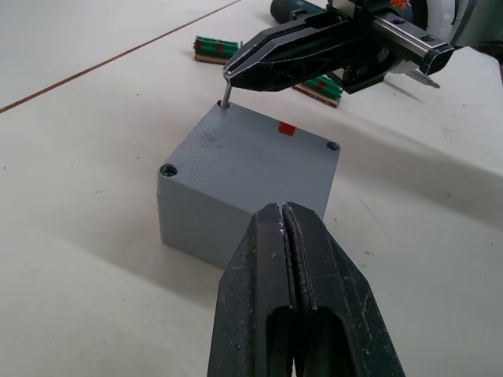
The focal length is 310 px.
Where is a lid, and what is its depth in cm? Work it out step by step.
Pixel: (247, 149)
Endpoints: (178, 147), (333, 174)
Apparent span = √((333 − 178)² + (174 − 147)²) = 157 px
True span ≈ 7.7 cm
Depth = focal length × true span ÷ apparent span = 310 × 7.7 ÷ 157 = 15.2 cm
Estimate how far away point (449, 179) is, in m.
0.276
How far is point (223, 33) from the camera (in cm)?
36.0
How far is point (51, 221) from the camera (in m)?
0.173
